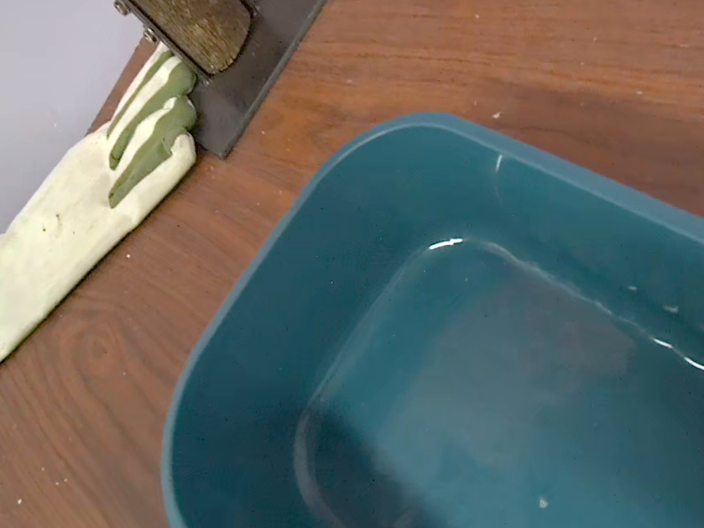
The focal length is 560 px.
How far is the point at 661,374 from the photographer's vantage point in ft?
0.595

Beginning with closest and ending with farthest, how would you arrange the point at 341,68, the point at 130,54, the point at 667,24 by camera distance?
the point at 667,24 → the point at 341,68 → the point at 130,54

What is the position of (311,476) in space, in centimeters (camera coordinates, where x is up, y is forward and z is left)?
(-8.9, 24.9, 1.6)

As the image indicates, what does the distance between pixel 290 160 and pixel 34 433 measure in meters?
0.248

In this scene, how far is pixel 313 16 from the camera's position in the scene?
0.417 m

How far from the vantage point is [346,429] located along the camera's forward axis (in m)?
0.249

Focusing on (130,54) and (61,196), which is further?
(130,54)

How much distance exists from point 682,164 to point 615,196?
3.38 inches

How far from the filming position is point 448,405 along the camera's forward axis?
0.225m

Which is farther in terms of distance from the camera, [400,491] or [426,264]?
[426,264]

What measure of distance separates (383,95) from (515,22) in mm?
82

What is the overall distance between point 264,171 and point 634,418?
267 mm

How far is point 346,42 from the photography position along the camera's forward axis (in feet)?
1.257

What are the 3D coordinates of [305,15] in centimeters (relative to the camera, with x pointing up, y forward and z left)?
(16.0, 41.8, 2.9)

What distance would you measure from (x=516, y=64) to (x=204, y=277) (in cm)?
21.6

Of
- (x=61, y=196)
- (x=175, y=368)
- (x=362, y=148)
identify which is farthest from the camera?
(x=61, y=196)

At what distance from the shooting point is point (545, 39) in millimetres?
285

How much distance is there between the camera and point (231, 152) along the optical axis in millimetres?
407

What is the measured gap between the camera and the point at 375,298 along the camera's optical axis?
265mm

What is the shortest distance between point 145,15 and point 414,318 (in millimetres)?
282

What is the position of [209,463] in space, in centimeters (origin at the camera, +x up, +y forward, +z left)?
(-7.4, 22.3, 5.4)

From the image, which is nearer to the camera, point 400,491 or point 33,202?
point 400,491

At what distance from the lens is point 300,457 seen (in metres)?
0.256
